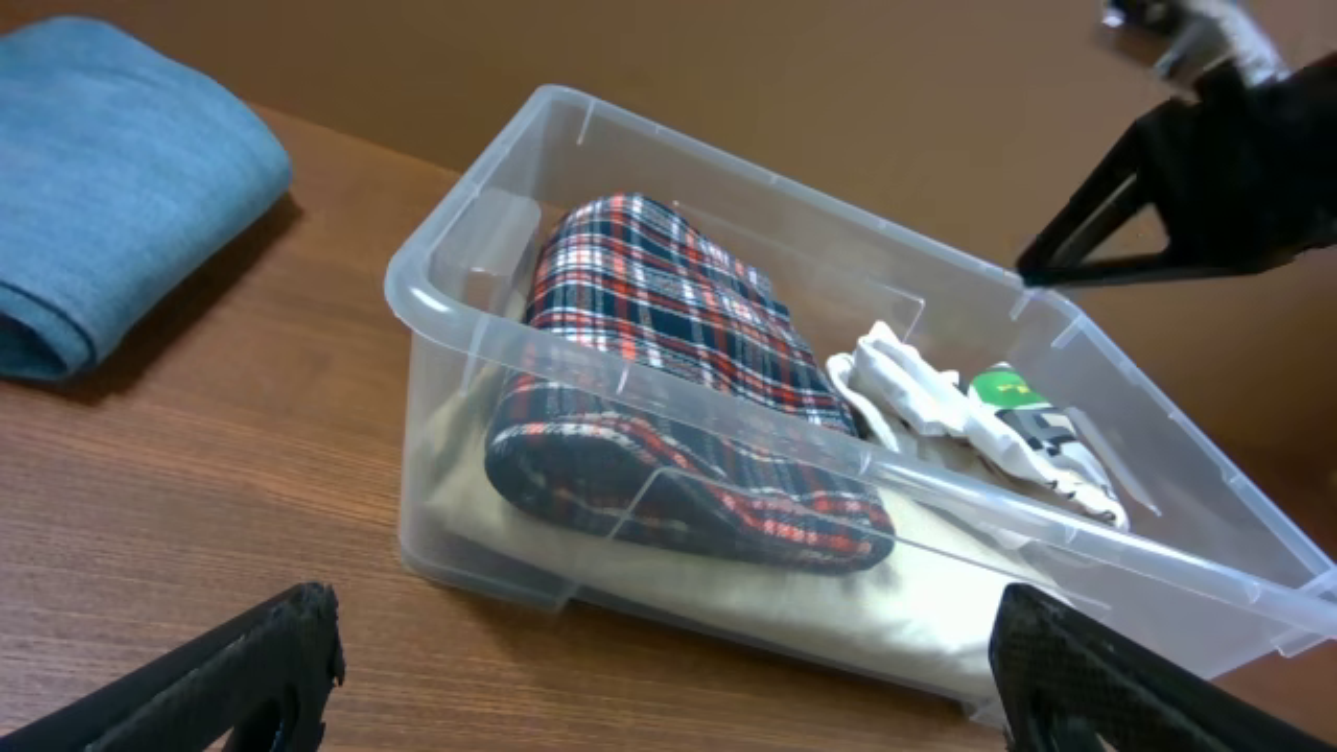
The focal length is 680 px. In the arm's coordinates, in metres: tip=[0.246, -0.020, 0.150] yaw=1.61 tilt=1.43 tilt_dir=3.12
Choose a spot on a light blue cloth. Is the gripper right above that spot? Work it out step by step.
Light blue cloth: pixel (147, 168)
Where the gripper would land: below the image
Offset right in the image ≈ -0.233 m
Offset up in the image ≈ 0.272 m
Image right, in the arm's axes = (cos(yaw), sin(yaw)) = (cos(1.61), sin(1.61)) = (-0.039, 0.999)
Image up, in the arm's axes = (-sin(yaw), cos(yaw)) = (-0.999, -0.039)
Move = offset right * image right + offset up * image up = -0.233 * (-0.039, 0.999) + 0.272 * (-0.999, -0.039) = (-0.263, -0.243) m
Target = tip + move = (0.246, -0.020) + (-0.263, -0.243) = (-0.017, -0.263) m
Distance to move = sqrt((-0.263)^2 + (-0.243)^2) = 0.358 m
Lined up (within 0.02 m)? 0.358 >= 0.02, so no
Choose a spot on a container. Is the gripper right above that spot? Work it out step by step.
Container: pixel (1208, 583)
Where the gripper would land: below the image
Offset right in the image ≈ 0.227 m
Offset up in the image ≈ 0.099 m
Image right, in the arm's axes = (cos(yaw), sin(yaw)) = (cos(1.61), sin(1.61)) = (-0.039, 0.999)
Image up, in the arm's axes = (-sin(yaw), cos(yaw)) = (-0.999, -0.039)
Move = offset right * image right + offset up * image up = 0.227 * (-0.039, 0.999) + 0.099 * (-0.999, -0.039) = (-0.108, 0.223) m
Target = tip + move = (0.246, -0.020) + (-0.108, 0.223) = (0.138, 0.203) m
Distance to move = sqrt((-0.108)^2 + 0.223^2) = 0.248 m
Lined up (within 0.02 m)? 0.248 >= 0.02, so no
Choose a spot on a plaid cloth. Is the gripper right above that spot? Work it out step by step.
Plaid cloth: pixel (642, 293)
Where the gripper would land: below the image
Offset right in the image ≈ 0.014 m
Offset up in the image ≈ 0.229 m
Image right, in the arm's axes = (cos(yaw), sin(yaw)) = (cos(1.61), sin(1.61)) = (-0.039, 0.999)
Image up, in the arm's axes = (-sin(yaw), cos(yaw)) = (-0.999, -0.039)
Move = offset right * image right + offset up * image up = 0.014 * (-0.039, 0.999) + 0.229 * (-0.999, -0.039) = (-0.229, 0.005) m
Target = tip + move = (0.246, -0.020) + (-0.229, 0.005) = (0.017, -0.015) m
Distance to move = sqrt((-0.229)^2 + 0.005^2) = 0.229 m
Lined up (within 0.02 m)? 0.229 >= 0.02, so no
